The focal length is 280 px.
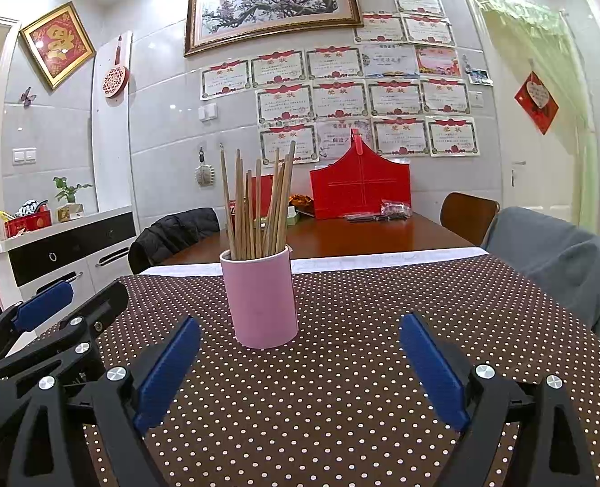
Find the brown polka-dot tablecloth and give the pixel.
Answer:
(322, 404)

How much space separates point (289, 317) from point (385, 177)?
887 millimetres

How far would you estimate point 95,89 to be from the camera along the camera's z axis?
1.245m

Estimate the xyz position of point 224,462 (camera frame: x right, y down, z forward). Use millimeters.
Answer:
(-55, 160, 150)

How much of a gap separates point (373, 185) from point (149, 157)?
1213 mm

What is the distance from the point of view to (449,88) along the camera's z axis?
1.075 meters

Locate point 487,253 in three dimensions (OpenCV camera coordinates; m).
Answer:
(0.396, 0.023, 0.492)

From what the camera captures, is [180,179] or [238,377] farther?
[180,179]

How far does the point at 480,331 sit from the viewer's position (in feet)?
0.853

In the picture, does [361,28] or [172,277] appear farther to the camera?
[361,28]

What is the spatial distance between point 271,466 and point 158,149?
5.174ft

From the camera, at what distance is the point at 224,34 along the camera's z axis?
112.6 centimetres

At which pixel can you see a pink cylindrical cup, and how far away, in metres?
(260, 297), 0.287 metres

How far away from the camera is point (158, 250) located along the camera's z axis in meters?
0.821

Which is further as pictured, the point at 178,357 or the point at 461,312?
the point at 461,312

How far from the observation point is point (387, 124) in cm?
117.2

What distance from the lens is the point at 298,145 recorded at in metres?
1.252

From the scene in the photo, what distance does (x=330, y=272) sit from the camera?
51.5 centimetres

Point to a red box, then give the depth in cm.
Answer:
(360, 188), 107.6 cm

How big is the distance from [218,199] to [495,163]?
145.9cm
